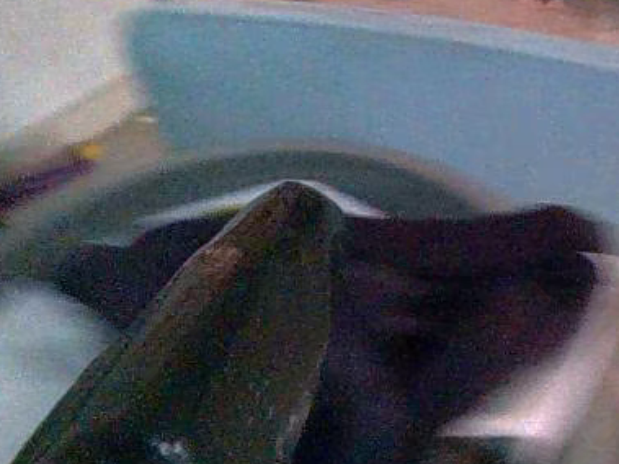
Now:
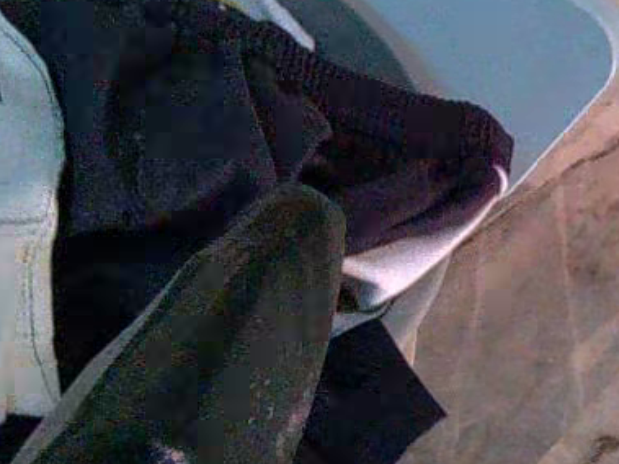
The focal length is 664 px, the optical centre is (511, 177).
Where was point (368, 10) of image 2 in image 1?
[414, 160]
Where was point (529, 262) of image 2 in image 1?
out of view
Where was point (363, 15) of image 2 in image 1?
[411, 166]
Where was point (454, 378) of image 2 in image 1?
out of view
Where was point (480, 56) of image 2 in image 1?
[539, 160]
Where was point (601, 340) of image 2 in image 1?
out of view
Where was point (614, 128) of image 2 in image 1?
out of view
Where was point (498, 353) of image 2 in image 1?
out of view
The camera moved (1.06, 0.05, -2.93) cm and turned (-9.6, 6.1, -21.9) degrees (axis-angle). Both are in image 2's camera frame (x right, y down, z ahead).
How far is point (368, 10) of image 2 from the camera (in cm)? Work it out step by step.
Same point in image 1: (414, 160)
Lens distortion: small
With the camera's turn undone = (414, 160) rotated by (9.6, -6.1, 21.9) degrees = (375, -2)
Shift in y = -2 - 10 = -12 px
Pixels from centre = -2 - 177 = -179 px
Depth = (focal length × move down - pixels from centre × move ahead) / shift = (664 × 0.05 - (-179) × (-2.93)) / (-12) = (33.2 - 524.47) / (-12) = -491.27 / (-12) = 40.9 cm
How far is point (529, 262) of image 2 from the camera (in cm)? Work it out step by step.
Same point in image 1: out of view, so can't triangulate
Depth ≈ 106.7 cm
